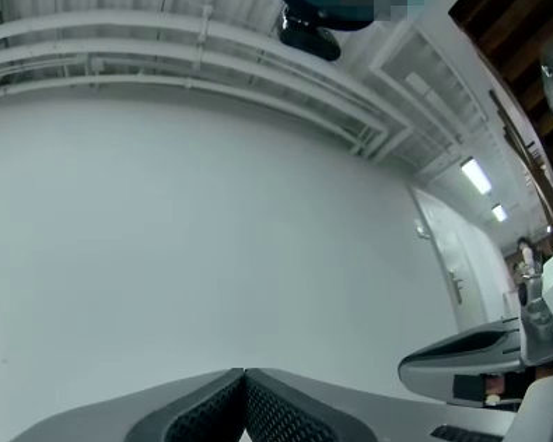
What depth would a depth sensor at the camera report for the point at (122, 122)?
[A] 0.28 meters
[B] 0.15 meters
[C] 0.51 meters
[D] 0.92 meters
[D]
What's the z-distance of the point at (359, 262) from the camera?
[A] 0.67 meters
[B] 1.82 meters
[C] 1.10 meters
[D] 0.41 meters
[C]
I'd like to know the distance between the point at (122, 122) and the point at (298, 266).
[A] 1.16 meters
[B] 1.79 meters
[A]
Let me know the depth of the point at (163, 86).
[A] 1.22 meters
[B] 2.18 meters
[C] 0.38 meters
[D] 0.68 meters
[A]
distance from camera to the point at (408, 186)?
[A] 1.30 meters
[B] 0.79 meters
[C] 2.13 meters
[C]
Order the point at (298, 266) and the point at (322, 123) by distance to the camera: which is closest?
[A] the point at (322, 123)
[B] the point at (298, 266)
[B]
